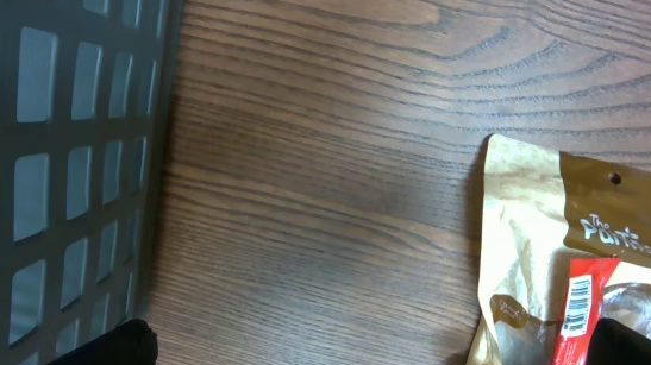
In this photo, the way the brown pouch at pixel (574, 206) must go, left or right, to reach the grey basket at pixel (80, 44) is left.
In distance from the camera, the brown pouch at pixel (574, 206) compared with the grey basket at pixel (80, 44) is farther.
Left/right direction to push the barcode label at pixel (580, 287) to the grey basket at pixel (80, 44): left.
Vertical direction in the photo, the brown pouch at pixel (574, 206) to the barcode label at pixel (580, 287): down.
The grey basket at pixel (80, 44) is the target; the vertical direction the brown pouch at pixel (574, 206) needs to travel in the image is up.
